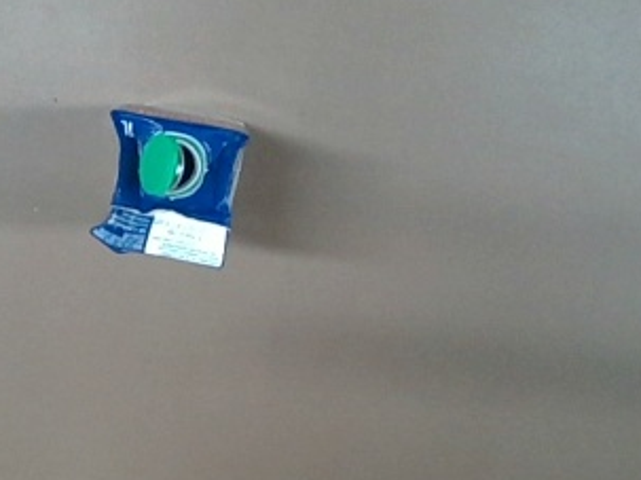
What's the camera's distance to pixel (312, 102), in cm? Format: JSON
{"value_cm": 60.1}
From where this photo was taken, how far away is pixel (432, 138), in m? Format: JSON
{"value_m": 0.616}
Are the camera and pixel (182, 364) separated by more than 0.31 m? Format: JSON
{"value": true}
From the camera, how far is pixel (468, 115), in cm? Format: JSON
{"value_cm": 61.6}
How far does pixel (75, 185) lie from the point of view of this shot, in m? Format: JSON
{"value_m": 0.590}
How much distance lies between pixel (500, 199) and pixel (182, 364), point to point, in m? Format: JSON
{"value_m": 0.266}
